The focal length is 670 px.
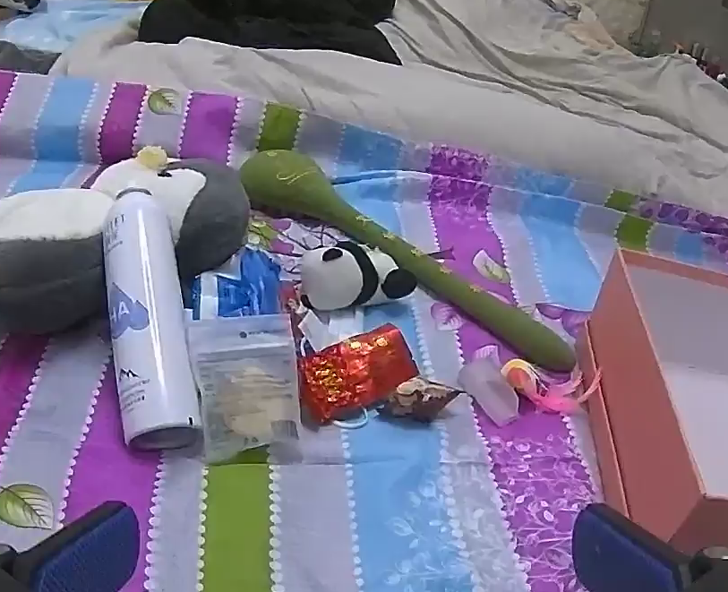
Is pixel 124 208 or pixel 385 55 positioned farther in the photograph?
pixel 385 55

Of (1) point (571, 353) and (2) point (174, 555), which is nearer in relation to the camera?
(2) point (174, 555)

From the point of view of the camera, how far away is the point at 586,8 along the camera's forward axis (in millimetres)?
1421

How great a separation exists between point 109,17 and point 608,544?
157.8 centimetres

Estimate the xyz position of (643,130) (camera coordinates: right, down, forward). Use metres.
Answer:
(0.469, -0.287, 1.043)

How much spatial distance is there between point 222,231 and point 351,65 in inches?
19.48

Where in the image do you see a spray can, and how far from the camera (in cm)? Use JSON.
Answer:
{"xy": [149, 330], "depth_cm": 47.8}

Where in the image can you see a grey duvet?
(539, 88)

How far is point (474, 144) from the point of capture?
0.861 meters

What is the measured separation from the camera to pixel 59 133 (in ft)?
2.575

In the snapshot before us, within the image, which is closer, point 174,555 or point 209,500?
point 174,555

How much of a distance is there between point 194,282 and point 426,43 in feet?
2.549

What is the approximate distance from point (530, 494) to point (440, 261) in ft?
1.007

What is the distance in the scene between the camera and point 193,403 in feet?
1.537

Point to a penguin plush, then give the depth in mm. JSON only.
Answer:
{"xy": [64, 240], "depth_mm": 507}

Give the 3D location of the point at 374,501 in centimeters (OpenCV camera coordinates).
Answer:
(0.8, 14.6, 46.2)

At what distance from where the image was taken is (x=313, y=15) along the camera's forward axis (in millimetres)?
1110

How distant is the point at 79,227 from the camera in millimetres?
525

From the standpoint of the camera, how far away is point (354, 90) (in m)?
0.897

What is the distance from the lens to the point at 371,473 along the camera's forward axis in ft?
1.581
